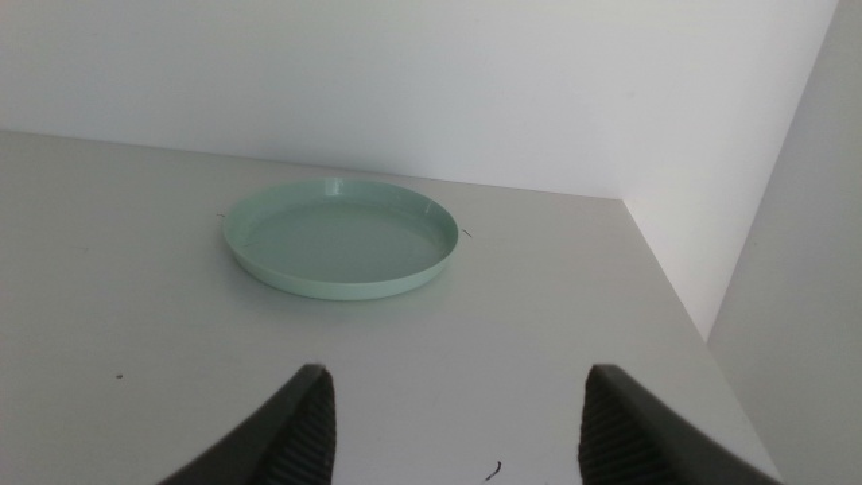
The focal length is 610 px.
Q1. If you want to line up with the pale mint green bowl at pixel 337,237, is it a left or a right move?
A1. Left.

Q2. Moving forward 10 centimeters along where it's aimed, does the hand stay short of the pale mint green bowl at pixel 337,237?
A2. Yes.

